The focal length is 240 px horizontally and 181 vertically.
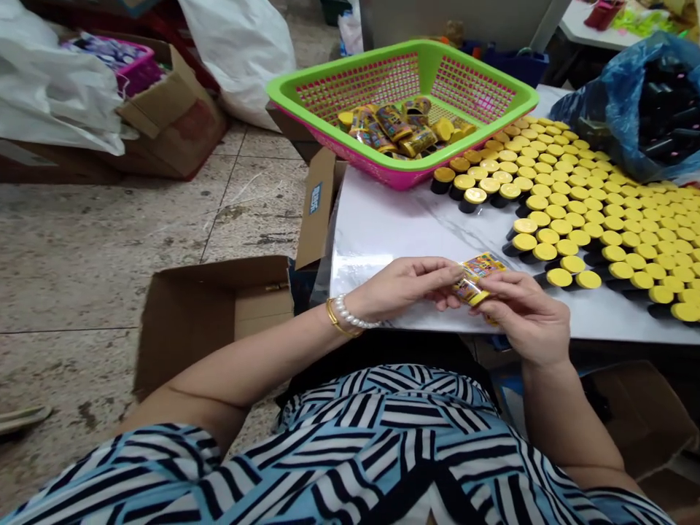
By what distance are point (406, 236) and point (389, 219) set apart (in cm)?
4.5

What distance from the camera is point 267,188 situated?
1317 mm

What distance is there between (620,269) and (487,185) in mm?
246

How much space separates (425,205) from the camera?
1.153 feet

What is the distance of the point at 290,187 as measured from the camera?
1.29 metres

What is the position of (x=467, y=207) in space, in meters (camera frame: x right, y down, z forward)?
(0.179, -0.114, 0.332)

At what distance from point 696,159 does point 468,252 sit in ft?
1.40

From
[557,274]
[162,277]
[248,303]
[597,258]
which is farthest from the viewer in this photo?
[248,303]

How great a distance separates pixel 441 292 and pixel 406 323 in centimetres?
7.5

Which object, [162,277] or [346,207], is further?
[162,277]

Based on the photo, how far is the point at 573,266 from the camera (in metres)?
0.24

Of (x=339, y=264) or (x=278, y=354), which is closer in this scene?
(x=278, y=354)

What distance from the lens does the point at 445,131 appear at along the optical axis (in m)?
0.34

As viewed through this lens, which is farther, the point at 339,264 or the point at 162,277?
the point at 162,277

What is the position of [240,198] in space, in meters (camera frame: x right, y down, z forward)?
(-0.485, -0.399, 1.328)

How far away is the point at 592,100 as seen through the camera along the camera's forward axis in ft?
0.97

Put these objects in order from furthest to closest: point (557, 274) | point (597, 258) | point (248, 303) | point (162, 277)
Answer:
point (248, 303) → point (162, 277) → point (597, 258) → point (557, 274)

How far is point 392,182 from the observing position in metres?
0.35

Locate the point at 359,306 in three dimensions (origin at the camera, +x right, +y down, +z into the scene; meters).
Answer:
(0.011, 0.056, 0.235)

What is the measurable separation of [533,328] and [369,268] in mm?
215

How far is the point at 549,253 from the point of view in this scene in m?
0.25

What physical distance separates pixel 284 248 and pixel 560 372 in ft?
3.70

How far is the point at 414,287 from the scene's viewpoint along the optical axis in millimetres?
214
